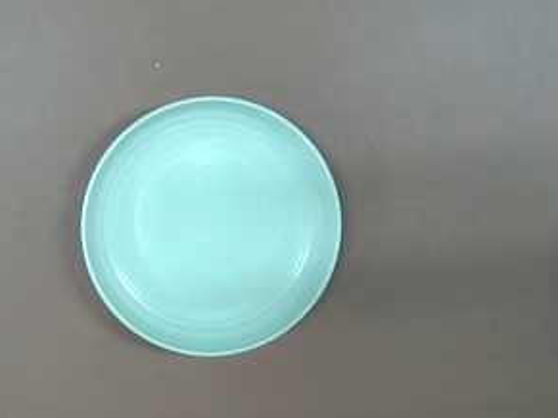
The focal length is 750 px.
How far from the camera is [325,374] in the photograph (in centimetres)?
56.5

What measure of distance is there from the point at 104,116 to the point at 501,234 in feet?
0.99

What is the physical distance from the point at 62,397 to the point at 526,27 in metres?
0.43

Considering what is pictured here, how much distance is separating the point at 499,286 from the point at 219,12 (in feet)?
0.94

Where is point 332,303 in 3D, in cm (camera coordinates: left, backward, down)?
(-3.9, -55.9, 7.1)

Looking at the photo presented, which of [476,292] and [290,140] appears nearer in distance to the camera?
[290,140]

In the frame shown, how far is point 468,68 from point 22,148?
0.32 m

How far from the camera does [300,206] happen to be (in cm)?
54.3

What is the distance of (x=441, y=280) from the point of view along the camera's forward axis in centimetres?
56.8

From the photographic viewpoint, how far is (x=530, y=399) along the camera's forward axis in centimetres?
58.6

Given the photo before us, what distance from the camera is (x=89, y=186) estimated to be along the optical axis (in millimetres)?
519

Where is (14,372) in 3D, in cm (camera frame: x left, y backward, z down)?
(19.9, -53.4, 12.3)

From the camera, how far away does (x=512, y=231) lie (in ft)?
1.87

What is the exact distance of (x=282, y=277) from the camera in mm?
547

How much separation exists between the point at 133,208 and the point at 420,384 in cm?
25.4

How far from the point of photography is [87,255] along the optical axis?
0.52 metres

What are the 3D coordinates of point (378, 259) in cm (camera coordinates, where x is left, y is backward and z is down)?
(-7.2, -56.1, 3.8)

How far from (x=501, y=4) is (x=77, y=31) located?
0.975ft

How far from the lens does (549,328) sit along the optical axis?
58.2 centimetres
